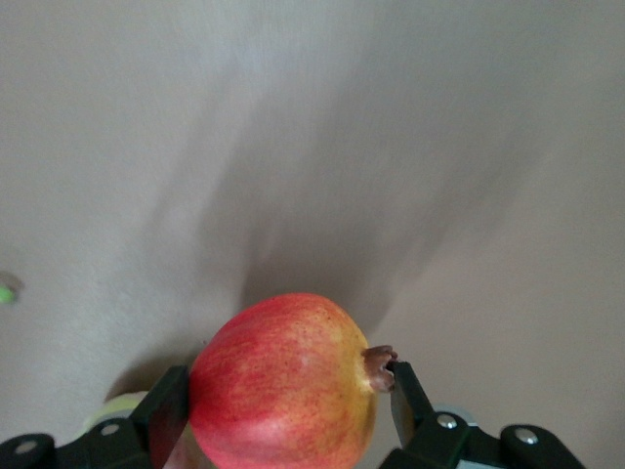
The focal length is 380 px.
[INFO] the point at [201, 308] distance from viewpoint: 0.19 m
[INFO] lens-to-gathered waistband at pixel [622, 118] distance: Can't see any gathered waistband
